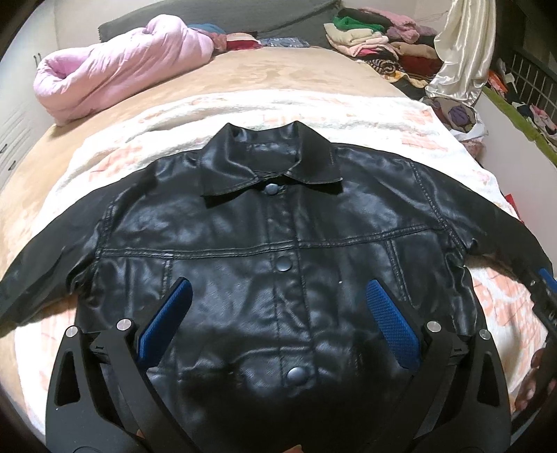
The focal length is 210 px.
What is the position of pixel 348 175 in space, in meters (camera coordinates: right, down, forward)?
(0.098, -0.065, 0.282)

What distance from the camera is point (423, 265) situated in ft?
0.657

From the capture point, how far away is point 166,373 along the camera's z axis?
12.7cm

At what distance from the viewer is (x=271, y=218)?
0.789 ft

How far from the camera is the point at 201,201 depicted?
0.251 meters

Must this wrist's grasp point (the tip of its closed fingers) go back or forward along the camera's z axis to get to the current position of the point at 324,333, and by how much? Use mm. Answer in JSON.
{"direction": "forward", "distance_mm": 36}

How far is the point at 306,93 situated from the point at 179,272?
0.522m

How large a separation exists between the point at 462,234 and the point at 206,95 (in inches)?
23.03

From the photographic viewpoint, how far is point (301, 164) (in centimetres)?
27.4

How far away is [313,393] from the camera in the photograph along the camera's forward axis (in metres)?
0.128

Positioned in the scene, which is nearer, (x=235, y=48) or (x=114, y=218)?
(x=114, y=218)

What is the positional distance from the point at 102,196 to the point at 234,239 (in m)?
0.214

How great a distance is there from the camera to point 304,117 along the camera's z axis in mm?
388

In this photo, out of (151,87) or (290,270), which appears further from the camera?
(151,87)

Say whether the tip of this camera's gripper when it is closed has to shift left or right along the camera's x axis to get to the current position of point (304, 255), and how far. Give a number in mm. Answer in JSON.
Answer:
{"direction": "right", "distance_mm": 27}

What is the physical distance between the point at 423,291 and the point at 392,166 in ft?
0.621

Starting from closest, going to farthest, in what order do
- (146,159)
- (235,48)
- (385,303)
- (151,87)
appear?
(385,303) < (146,159) < (151,87) < (235,48)

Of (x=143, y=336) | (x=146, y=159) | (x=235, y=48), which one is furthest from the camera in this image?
(x=235, y=48)

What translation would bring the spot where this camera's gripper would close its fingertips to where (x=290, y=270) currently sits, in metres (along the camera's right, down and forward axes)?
(0.012, 0.012, 0.073)

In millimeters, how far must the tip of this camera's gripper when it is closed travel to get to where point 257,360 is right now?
80

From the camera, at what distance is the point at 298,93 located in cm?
49.2

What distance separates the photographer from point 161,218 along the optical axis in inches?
9.08

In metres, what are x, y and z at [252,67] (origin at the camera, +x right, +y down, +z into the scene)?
(-0.110, -0.649, 0.727)

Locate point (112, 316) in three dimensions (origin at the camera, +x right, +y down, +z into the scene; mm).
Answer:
(-174, 98, 157)

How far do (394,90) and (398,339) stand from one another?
0.947 m

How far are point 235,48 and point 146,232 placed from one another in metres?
1.476

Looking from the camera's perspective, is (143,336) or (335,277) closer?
(143,336)
